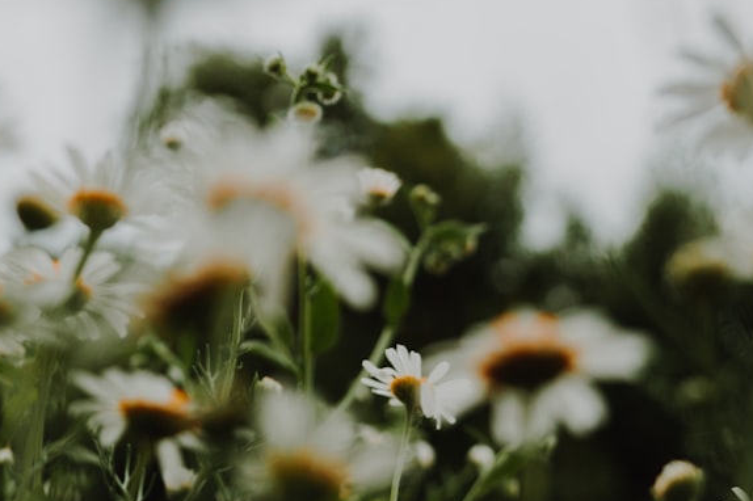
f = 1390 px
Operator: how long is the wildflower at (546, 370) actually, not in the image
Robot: 36 millimetres
